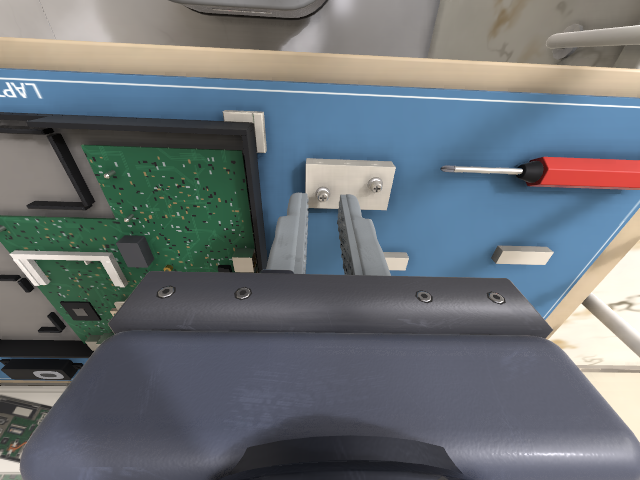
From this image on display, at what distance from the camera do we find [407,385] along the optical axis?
0.170 ft

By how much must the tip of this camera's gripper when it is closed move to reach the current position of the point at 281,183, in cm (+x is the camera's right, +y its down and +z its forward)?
(-3.0, -2.1, 2.5)

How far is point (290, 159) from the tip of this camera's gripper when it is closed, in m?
0.044

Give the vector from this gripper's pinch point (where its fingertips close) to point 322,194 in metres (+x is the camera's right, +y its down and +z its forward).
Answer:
(0.000, -0.010, 0.009)

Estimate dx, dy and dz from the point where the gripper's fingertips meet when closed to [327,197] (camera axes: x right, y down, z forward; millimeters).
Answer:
(3, -8, 10)

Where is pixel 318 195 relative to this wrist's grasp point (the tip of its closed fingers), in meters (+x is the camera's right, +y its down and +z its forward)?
(-0.003, -0.010, 0.010)

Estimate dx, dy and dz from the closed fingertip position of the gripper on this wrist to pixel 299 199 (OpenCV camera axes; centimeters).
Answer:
(-1.4, -0.3, -1.5)

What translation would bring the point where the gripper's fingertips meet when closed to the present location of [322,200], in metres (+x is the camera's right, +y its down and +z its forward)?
(0.000, -0.007, 0.013)

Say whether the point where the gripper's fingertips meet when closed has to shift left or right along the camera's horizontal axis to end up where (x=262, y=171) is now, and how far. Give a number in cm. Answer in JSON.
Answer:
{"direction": "left", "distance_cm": 4.2}

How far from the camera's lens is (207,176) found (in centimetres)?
17.5

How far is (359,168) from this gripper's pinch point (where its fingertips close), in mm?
37

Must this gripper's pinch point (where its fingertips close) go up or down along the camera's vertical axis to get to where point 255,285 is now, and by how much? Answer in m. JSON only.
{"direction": "down", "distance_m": 0.033}

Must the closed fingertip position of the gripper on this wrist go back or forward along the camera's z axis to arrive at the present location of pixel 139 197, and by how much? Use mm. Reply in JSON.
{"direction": "forward", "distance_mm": 21}

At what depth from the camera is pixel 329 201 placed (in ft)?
0.602

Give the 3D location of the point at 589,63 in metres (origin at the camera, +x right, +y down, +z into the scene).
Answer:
(0.350, -0.229, 0.336)

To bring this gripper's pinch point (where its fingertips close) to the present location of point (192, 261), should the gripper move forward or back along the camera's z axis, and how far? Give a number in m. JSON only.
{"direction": "forward", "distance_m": 0.055}

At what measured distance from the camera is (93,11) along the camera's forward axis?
75.4 cm
